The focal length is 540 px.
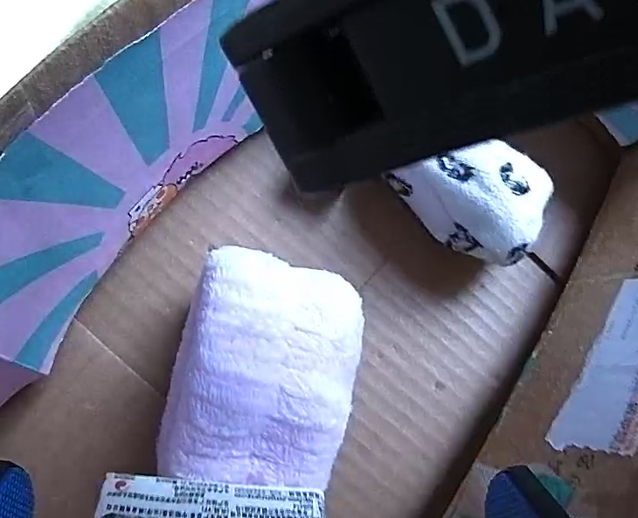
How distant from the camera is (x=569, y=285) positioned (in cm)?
20.1

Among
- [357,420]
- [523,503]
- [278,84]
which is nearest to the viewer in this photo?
[278,84]

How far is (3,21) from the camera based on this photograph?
0.639ft

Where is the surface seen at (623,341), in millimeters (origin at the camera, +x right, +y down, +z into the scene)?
(100, 24, 153)

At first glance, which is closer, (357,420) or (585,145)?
(357,420)

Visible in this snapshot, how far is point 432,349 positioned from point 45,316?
0.446 ft

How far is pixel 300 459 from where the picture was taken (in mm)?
146

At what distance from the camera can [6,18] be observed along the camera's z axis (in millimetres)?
195

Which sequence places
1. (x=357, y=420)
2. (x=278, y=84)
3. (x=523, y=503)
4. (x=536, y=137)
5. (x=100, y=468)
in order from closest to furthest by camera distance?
1. (x=278, y=84)
2. (x=523, y=503)
3. (x=100, y=468)
4. (x=357, y=420)
5. (x=536, y=137)

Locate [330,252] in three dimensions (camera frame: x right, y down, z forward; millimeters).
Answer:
(4, -3, 198)

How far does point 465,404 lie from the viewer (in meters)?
0.194

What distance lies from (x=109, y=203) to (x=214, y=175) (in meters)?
0.056

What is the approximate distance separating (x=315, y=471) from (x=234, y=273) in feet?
0.206

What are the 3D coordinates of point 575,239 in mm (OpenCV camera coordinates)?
(114, -11, 220)

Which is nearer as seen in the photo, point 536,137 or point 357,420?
point 357,420

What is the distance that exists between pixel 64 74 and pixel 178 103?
1.84 inches

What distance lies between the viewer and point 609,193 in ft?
0.719

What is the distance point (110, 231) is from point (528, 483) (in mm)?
134

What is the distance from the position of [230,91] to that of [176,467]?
0.114 metres

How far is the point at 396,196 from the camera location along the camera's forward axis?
20.9cm

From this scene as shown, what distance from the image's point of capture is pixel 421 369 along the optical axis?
0.194 metres

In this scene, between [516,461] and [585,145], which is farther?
[585,145]

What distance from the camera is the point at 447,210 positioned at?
18.7 cm
